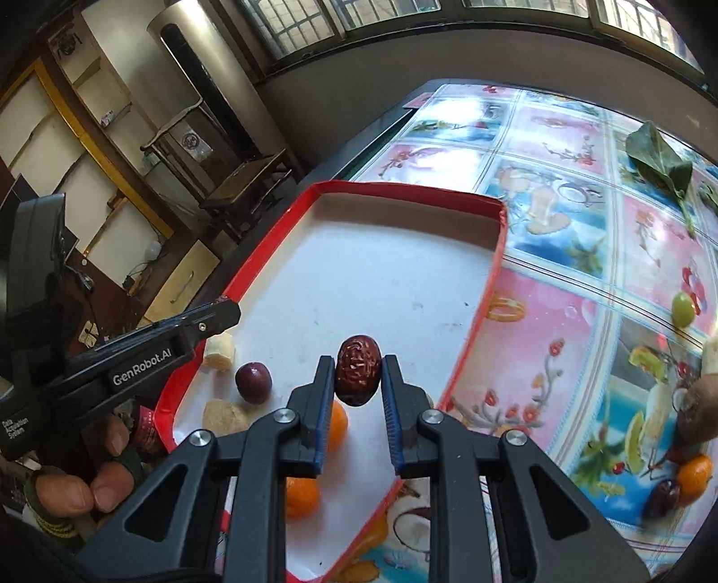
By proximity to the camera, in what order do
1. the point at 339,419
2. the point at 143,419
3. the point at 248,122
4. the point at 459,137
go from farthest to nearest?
the point at 248,122 → the point at 459,137 → the point at 143,419 → the point at 339,419

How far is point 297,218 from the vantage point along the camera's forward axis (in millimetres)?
276

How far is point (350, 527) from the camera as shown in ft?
0.39

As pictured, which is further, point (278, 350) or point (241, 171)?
point (241, 171)

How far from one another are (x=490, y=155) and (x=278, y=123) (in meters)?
1.86

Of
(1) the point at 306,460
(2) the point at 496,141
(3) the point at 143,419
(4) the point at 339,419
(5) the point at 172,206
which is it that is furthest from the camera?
(5) the point at 172,206

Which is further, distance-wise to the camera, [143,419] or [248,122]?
[248,122]

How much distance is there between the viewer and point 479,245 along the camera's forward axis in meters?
0.19

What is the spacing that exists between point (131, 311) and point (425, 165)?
1806mm

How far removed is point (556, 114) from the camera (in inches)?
9.59

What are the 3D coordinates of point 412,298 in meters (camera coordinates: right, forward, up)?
(0.040, 0.192, -0.002)

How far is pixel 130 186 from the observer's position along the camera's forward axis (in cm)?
119.8

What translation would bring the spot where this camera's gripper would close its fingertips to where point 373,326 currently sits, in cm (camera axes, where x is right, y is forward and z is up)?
(1.1, 6.1, 1.5)

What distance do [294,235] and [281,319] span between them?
95 mm

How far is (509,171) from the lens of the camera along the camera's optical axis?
0.23 m

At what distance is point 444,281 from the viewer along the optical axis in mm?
189

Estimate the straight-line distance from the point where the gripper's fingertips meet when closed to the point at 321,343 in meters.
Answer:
0.07

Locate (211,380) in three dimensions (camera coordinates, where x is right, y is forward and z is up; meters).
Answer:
(-0.131, 0.216, -0.076)

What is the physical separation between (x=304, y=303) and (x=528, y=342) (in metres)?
0.17

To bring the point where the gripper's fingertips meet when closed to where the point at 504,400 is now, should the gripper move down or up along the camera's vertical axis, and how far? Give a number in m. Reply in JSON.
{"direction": "down", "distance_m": 0.024}

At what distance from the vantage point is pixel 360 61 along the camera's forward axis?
3.261 ft

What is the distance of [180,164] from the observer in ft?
3.84

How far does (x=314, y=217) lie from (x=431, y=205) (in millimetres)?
124

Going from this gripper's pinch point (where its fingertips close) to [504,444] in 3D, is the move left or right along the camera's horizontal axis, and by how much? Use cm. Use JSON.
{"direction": "right", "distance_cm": 3.8}

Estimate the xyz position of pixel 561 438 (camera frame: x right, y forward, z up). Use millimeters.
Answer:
(116, 108, -81)

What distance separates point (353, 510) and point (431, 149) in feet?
1.18

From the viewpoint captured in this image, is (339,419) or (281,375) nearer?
(339,419)
